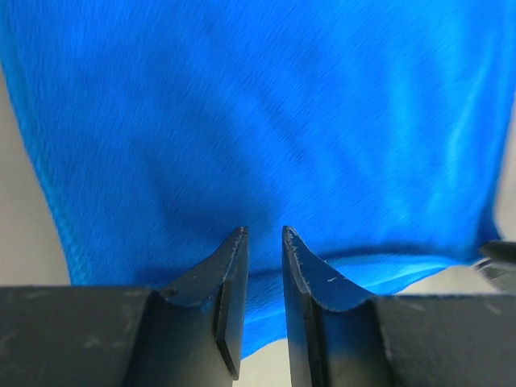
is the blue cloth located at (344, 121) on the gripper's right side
Yes.

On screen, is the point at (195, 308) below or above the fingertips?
Below.

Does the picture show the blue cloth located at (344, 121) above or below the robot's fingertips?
Above.

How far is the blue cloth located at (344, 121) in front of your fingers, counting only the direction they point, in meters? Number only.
0.054

